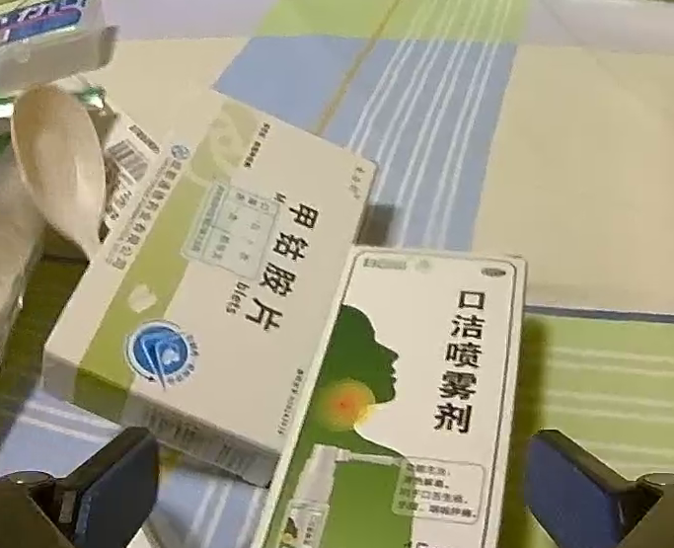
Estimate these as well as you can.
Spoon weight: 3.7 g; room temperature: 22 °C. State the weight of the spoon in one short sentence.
The spoon weighs 3.7 g.
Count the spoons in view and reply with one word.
One
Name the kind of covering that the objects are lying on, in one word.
Tablecloth
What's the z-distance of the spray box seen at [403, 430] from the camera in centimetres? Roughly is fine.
18 centimetres
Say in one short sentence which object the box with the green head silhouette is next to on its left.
It is next to a white and green medicine box with a blue round logo.
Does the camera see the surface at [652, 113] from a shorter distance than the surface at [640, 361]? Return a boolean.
False
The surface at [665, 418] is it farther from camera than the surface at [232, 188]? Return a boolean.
False
